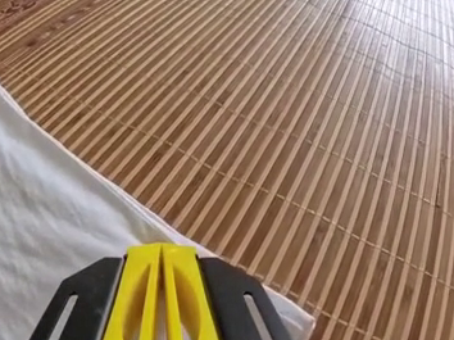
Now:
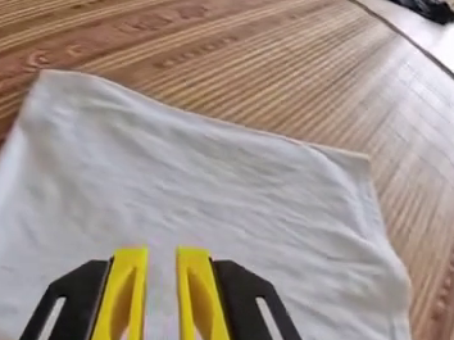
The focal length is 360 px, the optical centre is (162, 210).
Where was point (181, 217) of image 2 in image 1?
[67, 224]
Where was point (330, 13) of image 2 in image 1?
out of view
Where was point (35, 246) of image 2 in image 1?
out of view
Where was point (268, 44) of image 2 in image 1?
out of view
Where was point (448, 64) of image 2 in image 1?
out of view
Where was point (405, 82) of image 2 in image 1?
out of view
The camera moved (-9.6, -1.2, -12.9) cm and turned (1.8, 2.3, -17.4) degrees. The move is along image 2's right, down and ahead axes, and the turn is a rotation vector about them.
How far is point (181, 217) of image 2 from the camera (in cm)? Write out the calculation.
Match in image 1: (67, 224)
Lens distortion: small
Without the rotation = (67, 224) rotated by (-1.8, -2.3, 17.4) degrees = (50, 204)
Shift in x = 50 - 181 = -131 px
Pixels from centre = 50 - 162 = -112 px
Depth = (focal length · move right - pixels from centre · move ahead) / shift = (360 · (-9.6) - (-112) · (-12.9)) / (-131) = (-3456 - 1444.8) / (-131) = -4900.8 / (-131) = 37.4 cm
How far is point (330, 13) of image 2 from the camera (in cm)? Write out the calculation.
Match in image 1: out of view, so can't triangulate
Estimated depth ≈ 78.7 cm
